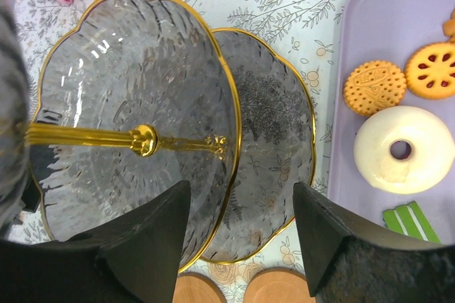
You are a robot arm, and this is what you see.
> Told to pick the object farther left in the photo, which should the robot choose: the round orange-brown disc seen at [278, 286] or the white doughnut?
the round orange-brown disc
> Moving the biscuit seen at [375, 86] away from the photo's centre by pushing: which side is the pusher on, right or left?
left
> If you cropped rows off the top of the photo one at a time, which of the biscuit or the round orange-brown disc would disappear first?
the biscuit
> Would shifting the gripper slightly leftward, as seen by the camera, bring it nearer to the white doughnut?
no
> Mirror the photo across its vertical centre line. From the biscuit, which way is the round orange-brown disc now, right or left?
right
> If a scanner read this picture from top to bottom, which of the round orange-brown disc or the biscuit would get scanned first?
the biscuit
